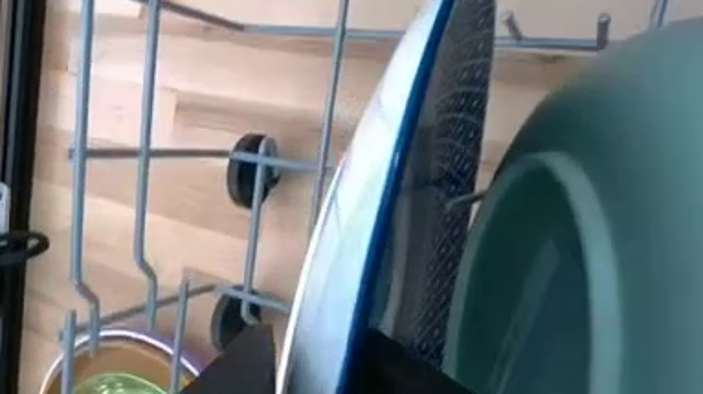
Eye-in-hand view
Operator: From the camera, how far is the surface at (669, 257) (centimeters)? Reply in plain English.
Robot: Along the camera's viewing axis, the surface at (669, 257) is 12.7 cm out.
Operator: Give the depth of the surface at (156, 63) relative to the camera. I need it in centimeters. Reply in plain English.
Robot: In camera coordinates, the surface at (156, 63) has a depth of 40.2 cm.
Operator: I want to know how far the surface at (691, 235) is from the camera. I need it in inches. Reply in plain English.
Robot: The distance from the camera to the surface at (691, 235) is 5.0 in.
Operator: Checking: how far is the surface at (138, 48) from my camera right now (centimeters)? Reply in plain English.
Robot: The surface at (138, 48) has a depth from the camera of 40.8 cm.
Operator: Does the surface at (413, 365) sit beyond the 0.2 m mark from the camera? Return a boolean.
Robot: false
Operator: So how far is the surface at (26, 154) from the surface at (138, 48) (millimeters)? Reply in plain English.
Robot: The segment joining the surface at (26, 154) and the surface at (138, 48) has a length of 137 mm.
